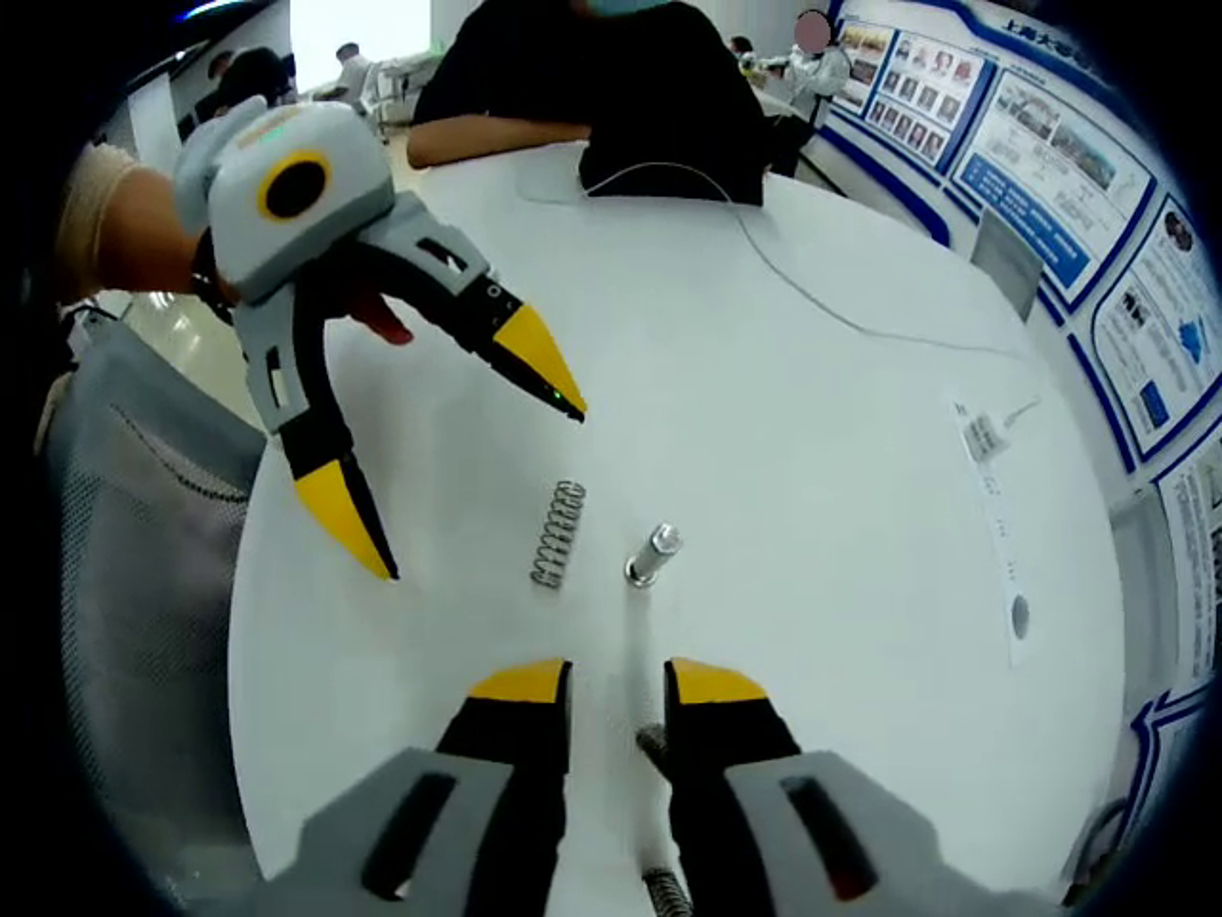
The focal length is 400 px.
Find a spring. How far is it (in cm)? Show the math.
Position in the image: (556, 532)
Opposite edges: (544, 585), (572, 482)
Apparent size = √((572 - 544)² + (585 - 482)²) = 107 px
Physical size ≈ 5.3 cm
Distance from the camera = focal length · physical size / apparent size = 400 · 5.3 / 107 = 19.8 cm
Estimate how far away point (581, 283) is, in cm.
28.9
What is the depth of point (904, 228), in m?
0.521
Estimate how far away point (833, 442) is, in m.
0.249
